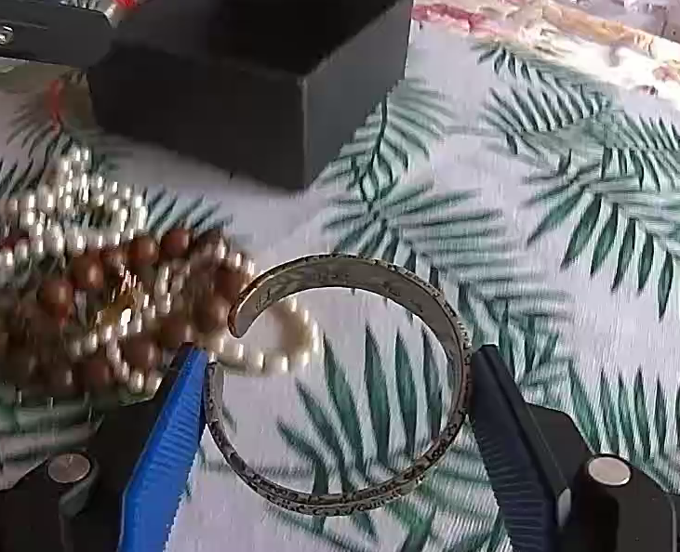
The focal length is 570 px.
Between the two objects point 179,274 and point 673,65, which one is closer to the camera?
point 179,274

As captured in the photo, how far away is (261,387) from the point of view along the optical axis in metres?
0.182

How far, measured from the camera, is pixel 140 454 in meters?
0.085

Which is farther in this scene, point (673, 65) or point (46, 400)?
point (673, 65)

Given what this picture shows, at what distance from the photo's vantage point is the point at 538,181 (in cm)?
26.1

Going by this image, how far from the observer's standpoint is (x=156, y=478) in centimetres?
8.5

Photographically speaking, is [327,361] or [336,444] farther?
[327,361]

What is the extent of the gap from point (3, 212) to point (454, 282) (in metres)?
0.183

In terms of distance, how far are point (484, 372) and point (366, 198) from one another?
0.482 feet

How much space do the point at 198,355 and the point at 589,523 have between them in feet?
0.264

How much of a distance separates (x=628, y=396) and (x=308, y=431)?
110 mm

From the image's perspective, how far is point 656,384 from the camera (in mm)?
183

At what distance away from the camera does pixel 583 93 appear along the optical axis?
0.327 metres

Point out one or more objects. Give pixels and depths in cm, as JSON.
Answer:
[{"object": "table", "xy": [621, 241], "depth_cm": 23.4}]

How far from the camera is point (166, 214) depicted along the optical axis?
0.774ft

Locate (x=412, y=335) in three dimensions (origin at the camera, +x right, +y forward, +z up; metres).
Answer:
(0.025, 0.198, -0.021)

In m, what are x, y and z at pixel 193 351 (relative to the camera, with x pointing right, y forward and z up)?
(-0.030, 0.116, -0.016)

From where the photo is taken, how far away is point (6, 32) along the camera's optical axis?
0.127 meters
